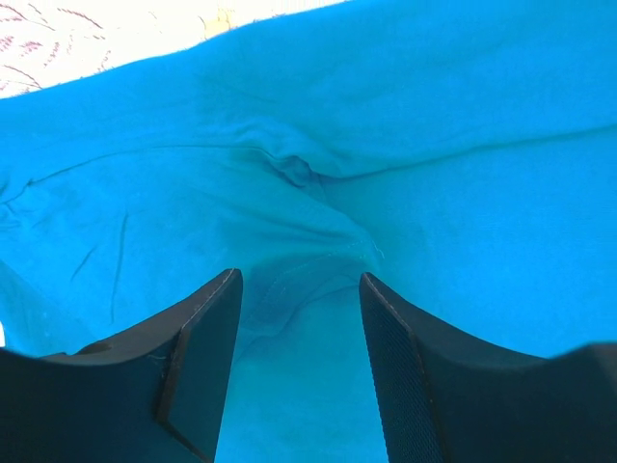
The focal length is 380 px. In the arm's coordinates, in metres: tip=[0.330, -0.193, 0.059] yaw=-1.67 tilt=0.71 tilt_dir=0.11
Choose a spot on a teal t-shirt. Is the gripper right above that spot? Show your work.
Teal t-shirt: pixel (425, 145)
Going straight down, the gripper lands at: (309, 261)
Gap right in the image: about 0.050 m
Gap up in the image: about 0.053 m
Image right, in the arm's axes = (cos(yaw), sin(yaw)) = (cos(-1.67), sin(-1.67)) = (-0.099, -0.995)
Image up, in the arm's axes = (-sin(yaw), cos(yaw)) = (0.995, -0.099)
Move = gap right * image right + gap up * image up = 0.050 * (-0.099, -0.995) + 0.053 * (0.995, -0.099) = (0.048, -0.055) m
New position = tip + move = (0.330, -0.193) + (0.048, -0.055) = (0.378, -0.248) m
Distance to move = sqrt(0.048^2 + (-0.055)^2) = 0.073 m
Lined up (within 0.02 m)? 0.073 >= 0.02, so no
